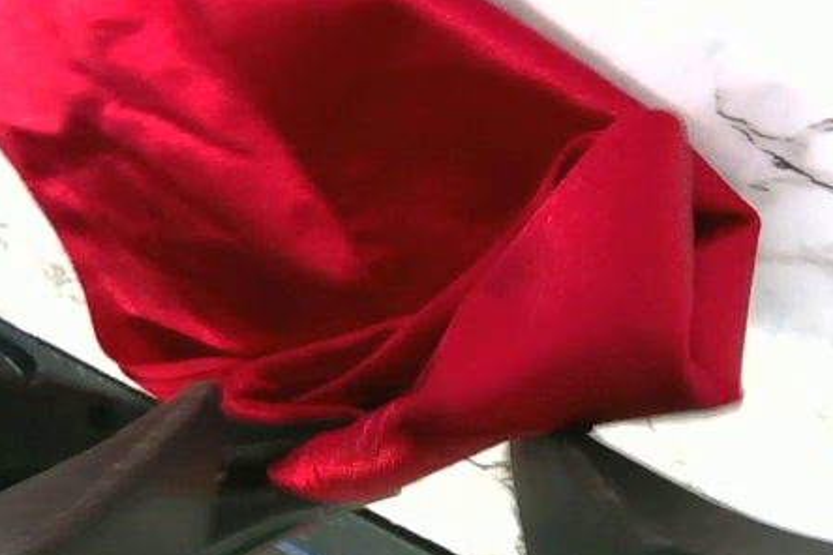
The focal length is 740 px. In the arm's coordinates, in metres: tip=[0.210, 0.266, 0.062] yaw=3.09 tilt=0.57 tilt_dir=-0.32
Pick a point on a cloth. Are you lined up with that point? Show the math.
Cloth: at (334, 194)
Going straight down, the gripper lands at: (456, 284)
Error right in the image ≈ -0.036 m
Error up in the image ≈ 0.011 m
Image right, in the arm's axes = (cos(yaw), sin(yaw)) = (cos(3.09), sin(3.09)) = (-0.999, 0.052)
Image up, in the arm's axes = (-sin(yaw), cos(yaw)) = (-0.052, -0.999)
Move = error right × image right + error up × image up = -0.036 × (-0.999, 0.052) + 0.011 × (-0.052, -0.999) = (0.035, -0.013) m
New position = tip + move = (0.210, 0.266) + (0.035, -0.013) = (0.245, 0.253) m
Distance to move = √(0.035² + (-0.013)²) = 0.037 m
Lined up (within 0.02 m)? 0.037 ≥ 0.02, so no
